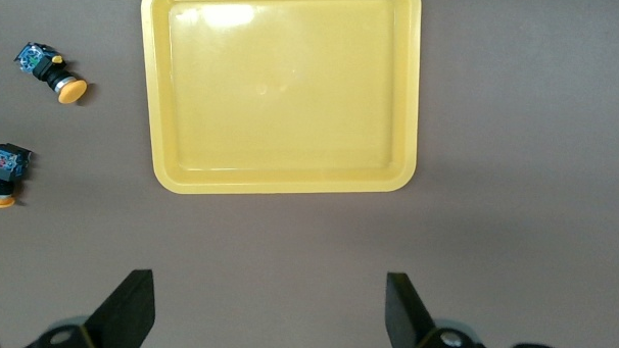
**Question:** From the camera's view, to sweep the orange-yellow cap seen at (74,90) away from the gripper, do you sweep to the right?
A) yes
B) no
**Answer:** B

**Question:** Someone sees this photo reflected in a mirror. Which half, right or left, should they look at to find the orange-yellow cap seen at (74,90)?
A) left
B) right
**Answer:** B

